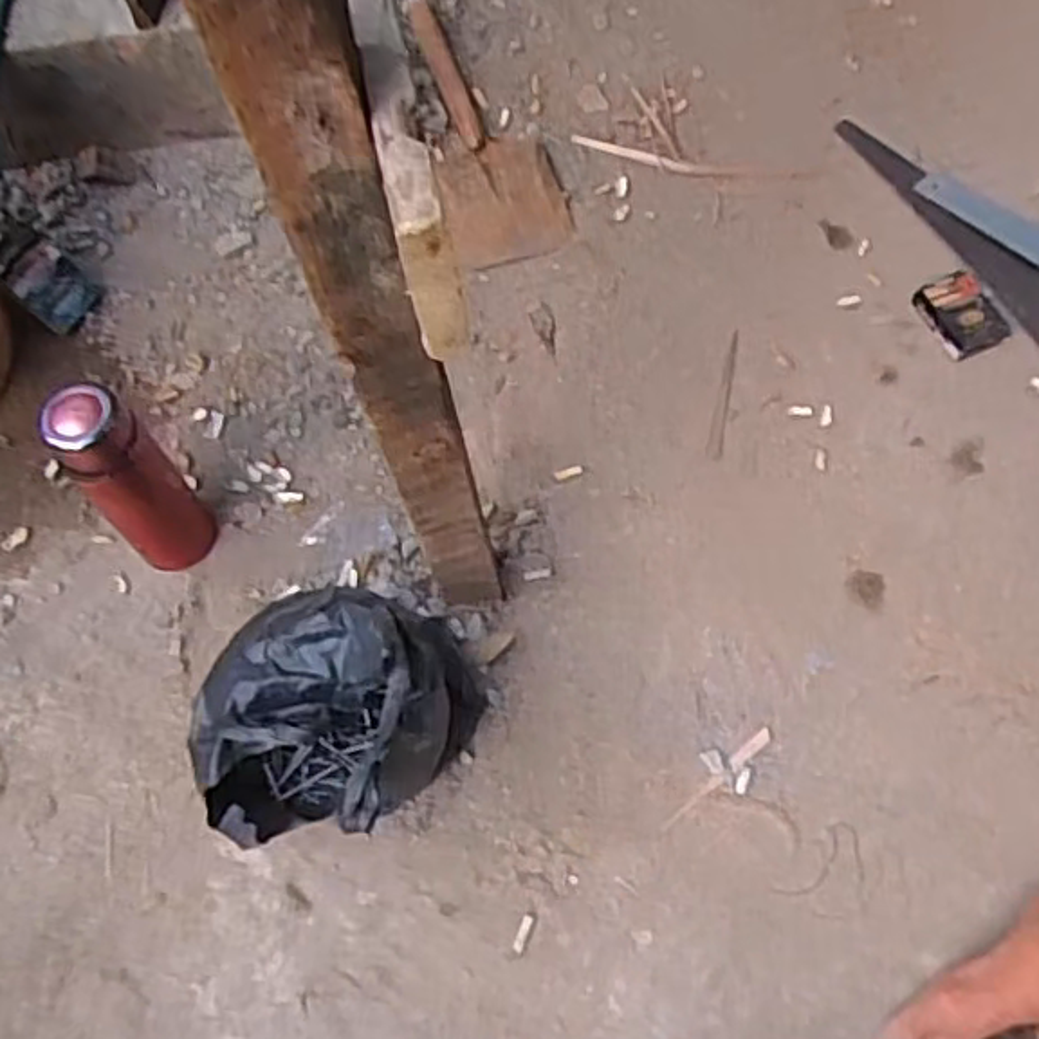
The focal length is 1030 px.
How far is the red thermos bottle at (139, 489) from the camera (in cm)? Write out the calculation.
Edges: (58, 389), (196, 564)
Real size ≈ 20.3 cm
Size in pixels = √((196 - 58)² + (564 - 389)²) = 223 px
Distance = focal length · real size / size in pixels = 1030 · 20.3 / 223 = 93.8 cm
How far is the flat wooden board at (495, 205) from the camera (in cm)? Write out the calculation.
Edges: (488, 140), (518, 261)
Real size ≈ 14.4 cm
Size in pixels = √((518 - 488)² + (261 - 140)²) = 125 px
Distance = focal length · real size / size in pixels = 1030 · 14.4 / 125 = 118.7 cm
